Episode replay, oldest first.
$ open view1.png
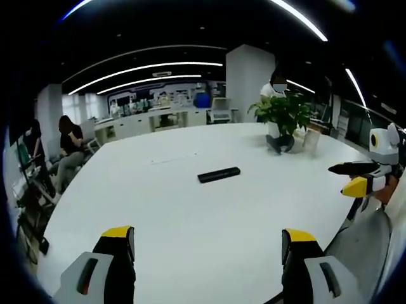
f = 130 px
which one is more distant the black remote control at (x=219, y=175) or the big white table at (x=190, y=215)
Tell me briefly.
the black remote control

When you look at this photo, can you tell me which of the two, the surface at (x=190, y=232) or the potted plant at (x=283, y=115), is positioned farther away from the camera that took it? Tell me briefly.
The potted plant at (x=283, y=115), it's more distant.

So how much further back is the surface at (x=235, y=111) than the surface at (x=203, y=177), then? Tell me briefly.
Around 2.268 m deeper.

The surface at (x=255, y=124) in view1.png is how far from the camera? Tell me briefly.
Roughly 1.124 m from the viewpoint.

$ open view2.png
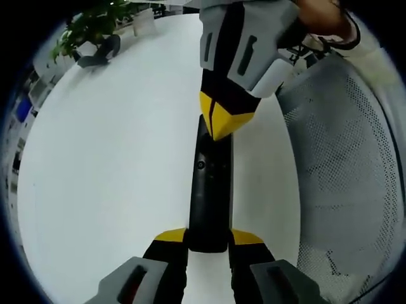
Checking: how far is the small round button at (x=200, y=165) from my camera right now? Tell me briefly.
Maybe 0.133 m.

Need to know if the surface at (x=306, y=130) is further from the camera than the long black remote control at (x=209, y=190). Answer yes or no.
Yes

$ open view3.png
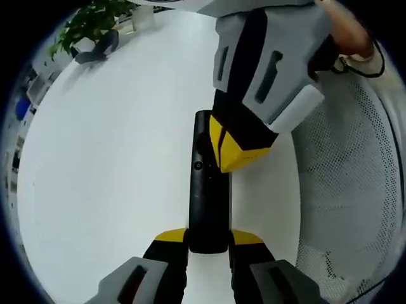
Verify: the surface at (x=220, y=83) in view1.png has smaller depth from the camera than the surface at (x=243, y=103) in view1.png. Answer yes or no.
No

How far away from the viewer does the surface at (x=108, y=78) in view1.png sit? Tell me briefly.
The camera is 2.971 m from the surface at (x=108, y=78) in view1.png.

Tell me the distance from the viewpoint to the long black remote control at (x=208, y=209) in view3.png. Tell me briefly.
Somewhere near 0.113 m.

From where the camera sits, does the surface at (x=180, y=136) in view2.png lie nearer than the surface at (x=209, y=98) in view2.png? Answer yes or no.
No

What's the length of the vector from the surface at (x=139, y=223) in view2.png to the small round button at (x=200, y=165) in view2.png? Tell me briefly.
0.096 m

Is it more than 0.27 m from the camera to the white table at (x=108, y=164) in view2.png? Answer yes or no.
No

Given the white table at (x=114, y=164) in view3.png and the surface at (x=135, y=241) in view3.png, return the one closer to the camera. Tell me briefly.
The surface at (x=135, y=241) in view3.png, by the look of it.

